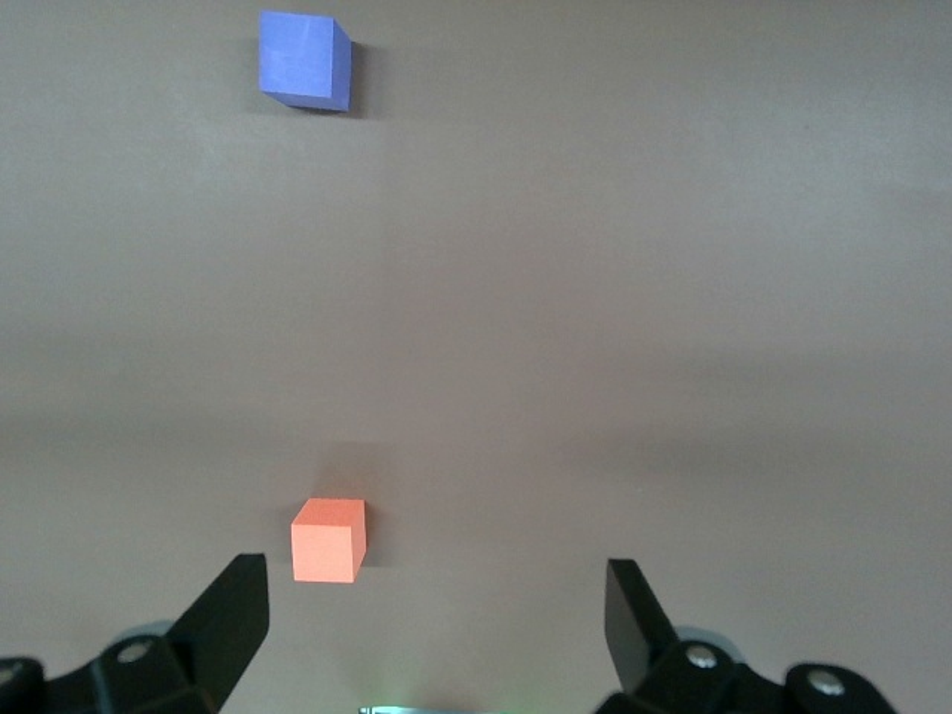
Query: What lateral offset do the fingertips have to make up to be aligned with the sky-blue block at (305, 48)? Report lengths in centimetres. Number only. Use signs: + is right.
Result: -12.6
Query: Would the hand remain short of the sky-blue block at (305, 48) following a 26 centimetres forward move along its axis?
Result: yes
